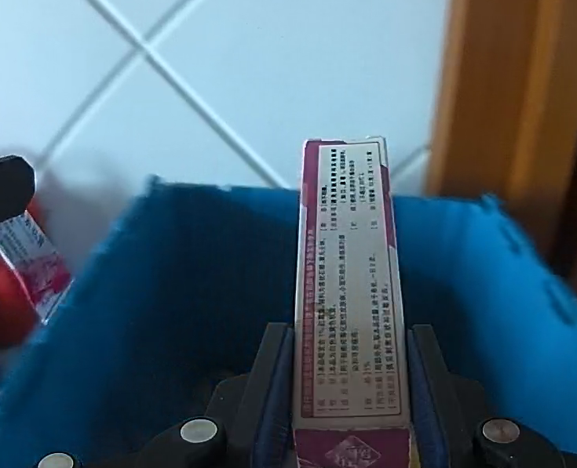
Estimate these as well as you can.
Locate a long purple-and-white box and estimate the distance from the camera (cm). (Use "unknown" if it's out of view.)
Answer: (x=347, y=295), 12.0 cm
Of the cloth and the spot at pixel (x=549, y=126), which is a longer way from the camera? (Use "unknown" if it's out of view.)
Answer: unknown
